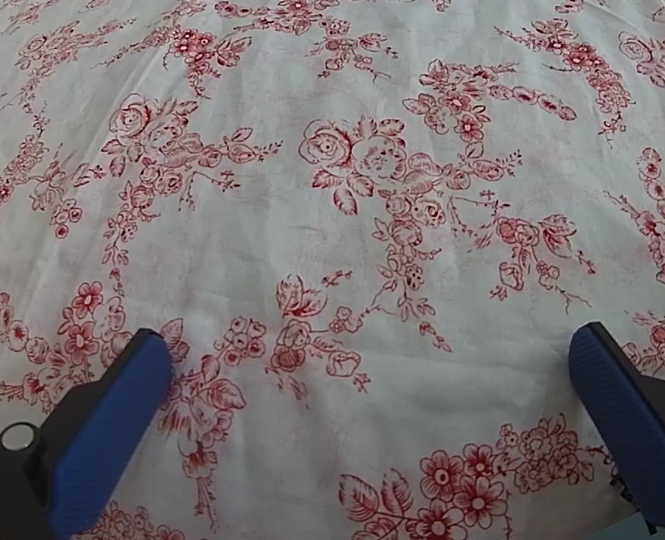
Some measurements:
Q1. The surface at column 603, row 128 vs the surface at column 662, row 266: is the first one farther from the camera? (Y/N)
A1. Y

Q2. Ranking the surface at column 530, row 416 and the floral tablecloth located at column 346, row 71 by distance from the camera, which comes out farther?
A2. The floral tablecloth located at column 346, row 71

Q3. distance camera the surface at column 625, row 188
No need to be exact. Spell it out.
A3. Five inches

Q4. How far does the camera sit from the surface at column 88, row 165? No need to be exact. Spell it out.
A4. Six inches

Q5. Is the surface at column 623, row 301 more than 3 inches from where the picture was taken? (Y/N)
A5. Y

Q6. Estimate the distance that separates the surface at column 603, row 128 and the floral tablecloth located at column 346, row 71. No need to be exact. Spell it out.
A6. Four inches

Q7. Tell me the distance from the viewpoint to the surface at column 158, row 484. No need to be exact. Spell it out.
A7. Four inches

